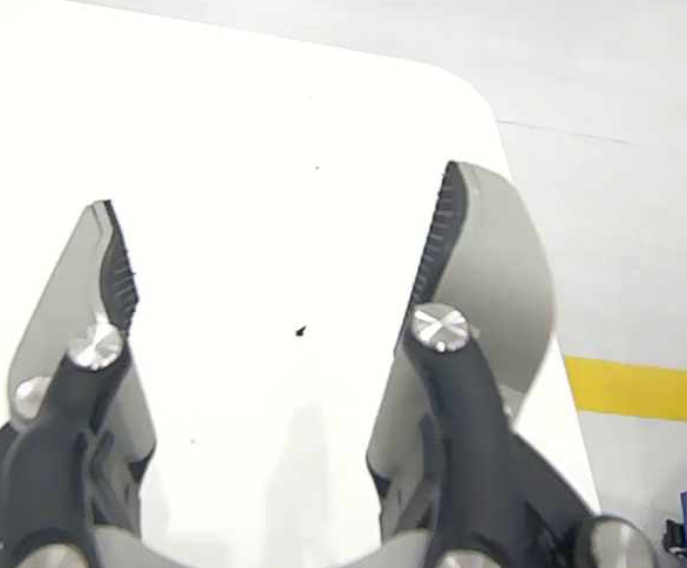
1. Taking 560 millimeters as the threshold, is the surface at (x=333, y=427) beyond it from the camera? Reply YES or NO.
NO
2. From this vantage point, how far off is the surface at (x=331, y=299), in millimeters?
298
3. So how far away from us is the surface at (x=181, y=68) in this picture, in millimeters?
357
